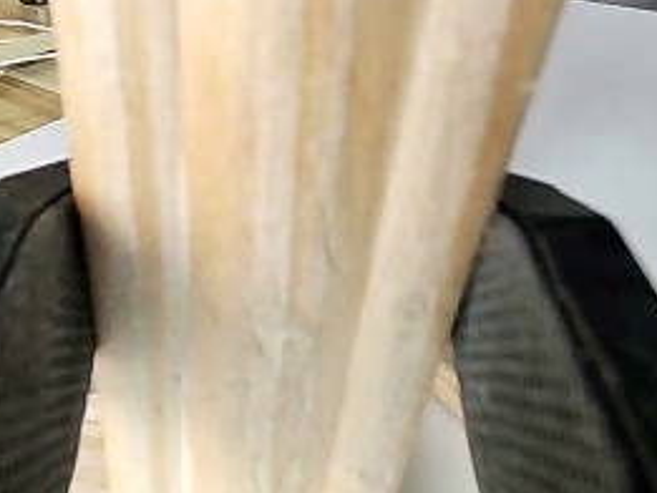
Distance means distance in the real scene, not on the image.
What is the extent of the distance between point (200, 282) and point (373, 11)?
0.108ft

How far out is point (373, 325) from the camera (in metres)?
0.08

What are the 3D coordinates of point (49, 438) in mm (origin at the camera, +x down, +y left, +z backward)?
(18, 27, -73)

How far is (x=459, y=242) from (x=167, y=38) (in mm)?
35

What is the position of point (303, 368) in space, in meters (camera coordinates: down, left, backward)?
(0.013, 0.003, -0.085)

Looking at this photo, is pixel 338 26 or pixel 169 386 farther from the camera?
pixel 169 386

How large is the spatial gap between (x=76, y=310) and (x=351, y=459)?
0.125ft

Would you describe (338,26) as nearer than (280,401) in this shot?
Yes

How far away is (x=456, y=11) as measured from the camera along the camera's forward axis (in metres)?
0.06

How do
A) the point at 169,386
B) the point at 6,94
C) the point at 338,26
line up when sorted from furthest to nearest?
the point at 6,94 → the point at 169,386 → the point at 338,26

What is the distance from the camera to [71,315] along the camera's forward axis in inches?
3.11

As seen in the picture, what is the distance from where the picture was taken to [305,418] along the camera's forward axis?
3.55 inches

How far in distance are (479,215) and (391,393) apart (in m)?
0.03

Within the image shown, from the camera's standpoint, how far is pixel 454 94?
0.07 meters

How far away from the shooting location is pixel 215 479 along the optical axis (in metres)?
0.10

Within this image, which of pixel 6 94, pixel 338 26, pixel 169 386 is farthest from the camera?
pixel 6 94

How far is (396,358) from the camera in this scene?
0.09 meters

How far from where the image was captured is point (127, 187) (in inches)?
2.88

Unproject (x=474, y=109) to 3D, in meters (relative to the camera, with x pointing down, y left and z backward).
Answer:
(-0.012, -0.013, -0.068)

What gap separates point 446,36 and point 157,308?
0.04 meters

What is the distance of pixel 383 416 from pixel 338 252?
0.084 feet

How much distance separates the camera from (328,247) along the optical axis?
7.5cm
